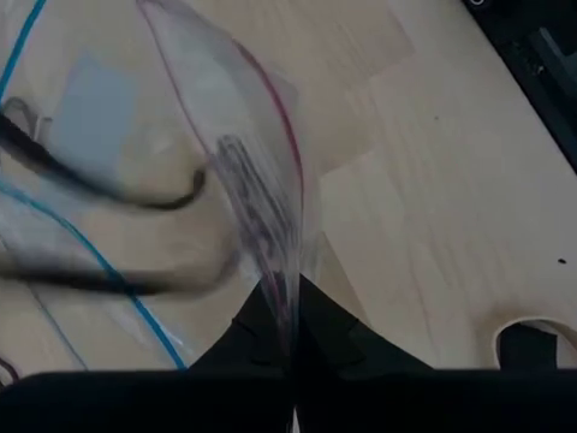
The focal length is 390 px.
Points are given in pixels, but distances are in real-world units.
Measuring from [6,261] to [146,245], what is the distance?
0.331 ft

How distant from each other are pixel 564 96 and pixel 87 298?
0.28m

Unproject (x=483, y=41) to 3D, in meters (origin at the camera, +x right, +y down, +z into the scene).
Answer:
(0.099, -0.089, 0.207)

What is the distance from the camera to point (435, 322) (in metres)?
0.20

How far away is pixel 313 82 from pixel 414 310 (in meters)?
0.13

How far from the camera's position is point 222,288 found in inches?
8.42

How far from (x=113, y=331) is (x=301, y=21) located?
0.689 ft

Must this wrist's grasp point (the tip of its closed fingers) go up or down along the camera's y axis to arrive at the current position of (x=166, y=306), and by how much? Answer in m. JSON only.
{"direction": "down", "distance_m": 0.031}

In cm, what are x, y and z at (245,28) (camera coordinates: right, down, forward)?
(-2.5, -10.9, 22.5)

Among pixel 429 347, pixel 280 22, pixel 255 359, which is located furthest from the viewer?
pixel 280 22

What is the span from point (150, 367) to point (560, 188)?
233mm

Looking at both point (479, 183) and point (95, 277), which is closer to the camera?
point (479, 183)

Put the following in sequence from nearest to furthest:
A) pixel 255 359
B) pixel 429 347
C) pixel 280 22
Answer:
pixel 255 359, pixel 429 347, pixel 280 22

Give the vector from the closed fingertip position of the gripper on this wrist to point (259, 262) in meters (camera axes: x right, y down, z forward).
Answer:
(-0.017, 0.005, 0.101)

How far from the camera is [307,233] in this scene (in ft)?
0.69

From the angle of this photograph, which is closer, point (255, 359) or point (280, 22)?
point (255, 359)

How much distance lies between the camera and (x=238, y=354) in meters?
0.06

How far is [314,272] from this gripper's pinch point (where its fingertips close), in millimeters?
101

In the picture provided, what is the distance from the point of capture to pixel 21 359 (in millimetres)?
229

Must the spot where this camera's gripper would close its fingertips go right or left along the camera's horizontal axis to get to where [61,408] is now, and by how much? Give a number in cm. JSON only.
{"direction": "left", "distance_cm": 2.1}

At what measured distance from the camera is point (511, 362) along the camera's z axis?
0.18 metres

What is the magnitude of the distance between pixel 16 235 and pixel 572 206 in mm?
314

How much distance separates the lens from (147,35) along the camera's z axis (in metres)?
0.23

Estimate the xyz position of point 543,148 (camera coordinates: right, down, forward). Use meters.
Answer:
(0.124, -0.033, 0.200)

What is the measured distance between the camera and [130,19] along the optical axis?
0.774ft

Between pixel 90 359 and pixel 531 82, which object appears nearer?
pixel 531 82

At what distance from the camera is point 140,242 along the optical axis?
0.730 feet
